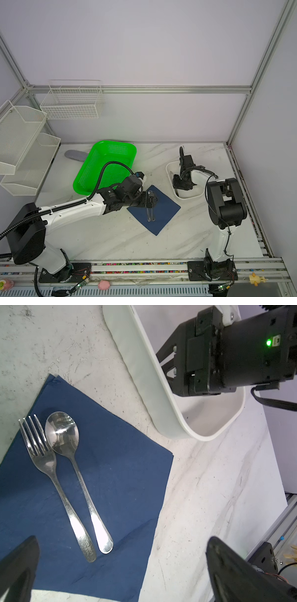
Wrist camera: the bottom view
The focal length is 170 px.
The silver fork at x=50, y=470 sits 16.9 cm from the camera.
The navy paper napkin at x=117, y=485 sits 21.6 cm from the camera.
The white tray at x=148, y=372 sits 20.6 cm from the camera.
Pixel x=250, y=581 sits 7.1 cm from the camera.
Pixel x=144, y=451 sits 24.6 cm from the camera.
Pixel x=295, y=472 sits 53.3 cm from the camera.
